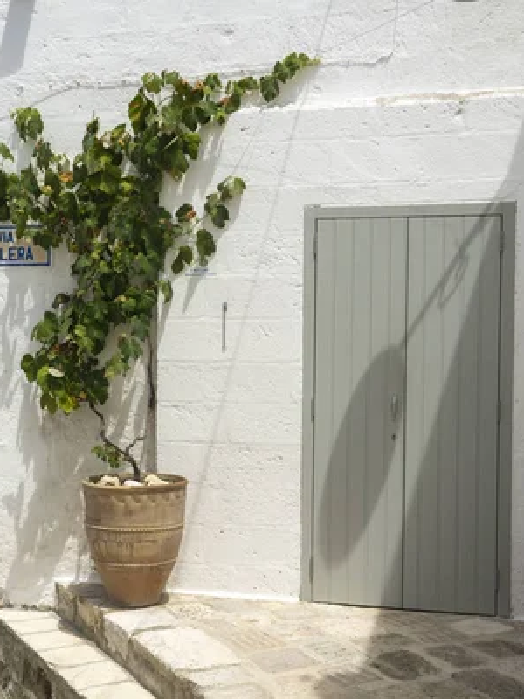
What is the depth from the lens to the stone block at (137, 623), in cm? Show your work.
Edge pixels: (100, 631), (179, 624)
True span across the view ≈ 35.7 cm
Apparent span = √((179 − 100)² + (631 − 624)²) = 79 px
Focal length ≈ 960 px
Depth = focal length × true span ÷ apparent span = 960 × 35.7 ÷ 79 = 433.8 cm
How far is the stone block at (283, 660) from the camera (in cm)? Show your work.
Edge pixels: (256, 664), (310, 656)
True span across the view ≈ 22.2 cm
Apparent span = √((310 − 256)² + (664 − 656)²) = 55 px
Depth = focal length × true span ÷ apparent span = 960 × 22.2 ÷ 55 = 387.5 cm
